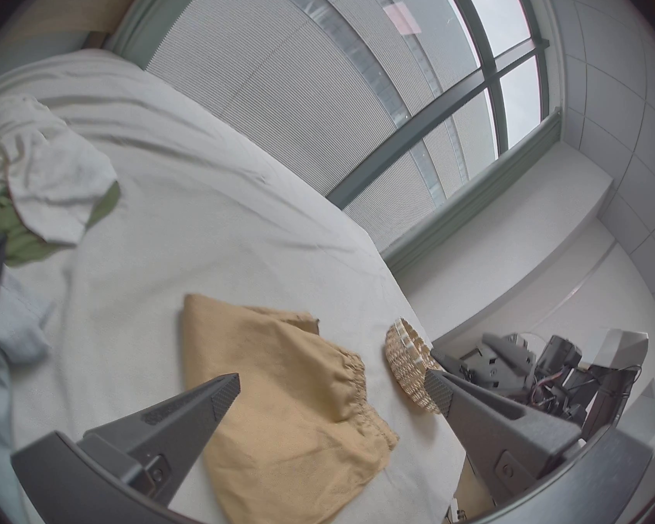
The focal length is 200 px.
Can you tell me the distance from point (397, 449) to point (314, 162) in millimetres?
1369

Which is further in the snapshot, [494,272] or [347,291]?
[494,272]

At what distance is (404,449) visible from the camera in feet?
0.88

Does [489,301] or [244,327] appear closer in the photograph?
[244,327]

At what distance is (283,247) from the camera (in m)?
0.43

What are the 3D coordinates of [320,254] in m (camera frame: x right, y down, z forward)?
(-0.018, -0.021, 0.568)

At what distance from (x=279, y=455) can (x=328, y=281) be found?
397 millimetres

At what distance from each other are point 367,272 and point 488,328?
202.9 cm

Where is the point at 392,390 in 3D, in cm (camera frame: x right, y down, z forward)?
(14.1, 27.6, 37.2)

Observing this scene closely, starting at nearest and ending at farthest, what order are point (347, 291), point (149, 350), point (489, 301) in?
point (149, 350) < point (347, 291) < point (489, 301)

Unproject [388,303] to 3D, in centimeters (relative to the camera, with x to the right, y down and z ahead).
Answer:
(24.0, 16.4, 75.9)

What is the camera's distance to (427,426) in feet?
1.24

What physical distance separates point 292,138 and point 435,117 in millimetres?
922

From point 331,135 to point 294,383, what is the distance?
1292 millimetres

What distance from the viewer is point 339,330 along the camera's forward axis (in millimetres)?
394

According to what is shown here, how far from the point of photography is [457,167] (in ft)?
4.61

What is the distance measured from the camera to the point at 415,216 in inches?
65.81

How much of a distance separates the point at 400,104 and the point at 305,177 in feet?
2.60

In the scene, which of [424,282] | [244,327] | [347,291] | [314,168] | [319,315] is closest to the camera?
[244,327]

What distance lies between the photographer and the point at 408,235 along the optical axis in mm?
1697

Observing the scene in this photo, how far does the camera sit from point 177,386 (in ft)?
0.45

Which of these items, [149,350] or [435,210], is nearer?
[149,350]

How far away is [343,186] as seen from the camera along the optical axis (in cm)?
135.9
